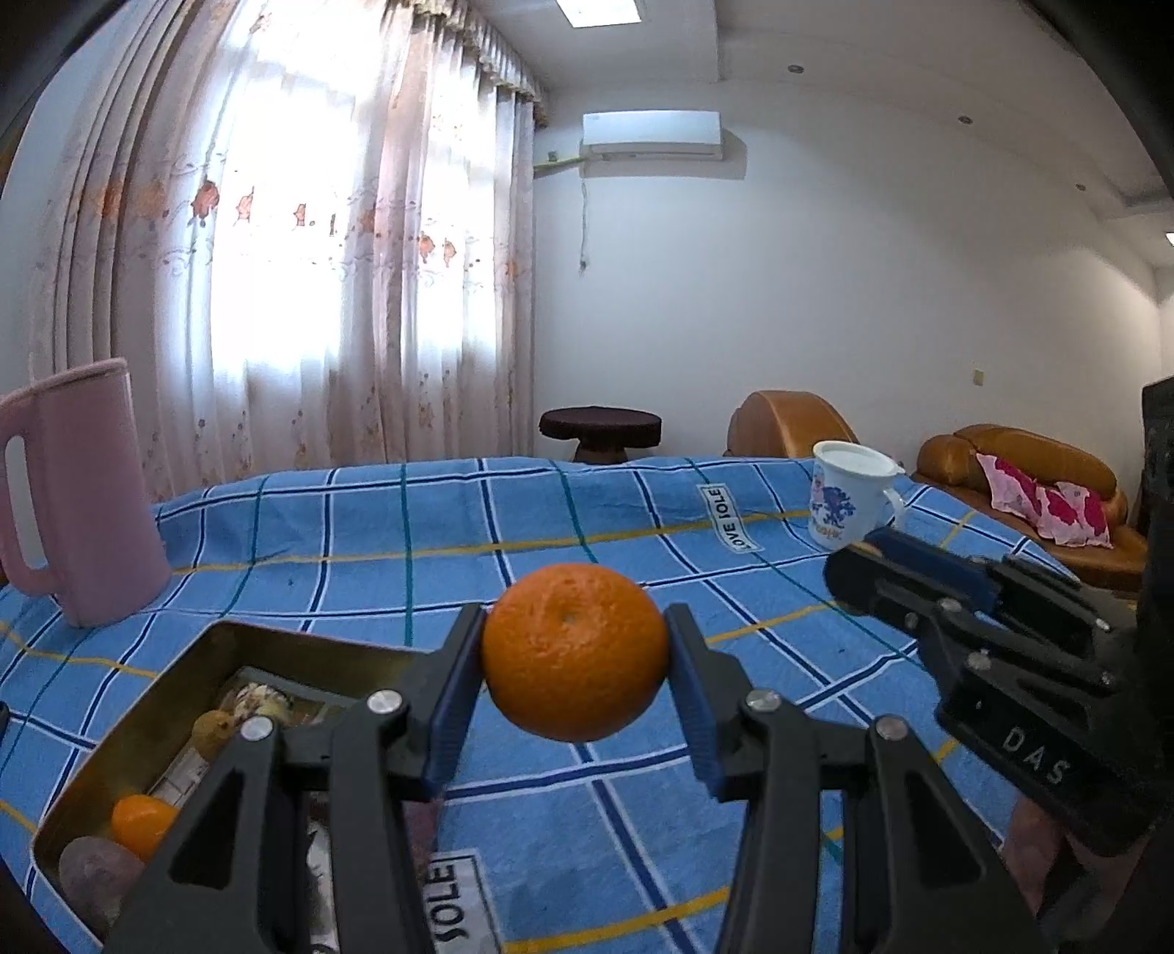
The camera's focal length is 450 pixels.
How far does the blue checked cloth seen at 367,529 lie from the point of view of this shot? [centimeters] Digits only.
37.6
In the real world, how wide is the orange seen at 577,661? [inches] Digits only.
1.7
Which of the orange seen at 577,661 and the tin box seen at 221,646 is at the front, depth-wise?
orange
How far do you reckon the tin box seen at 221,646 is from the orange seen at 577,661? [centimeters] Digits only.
23.1
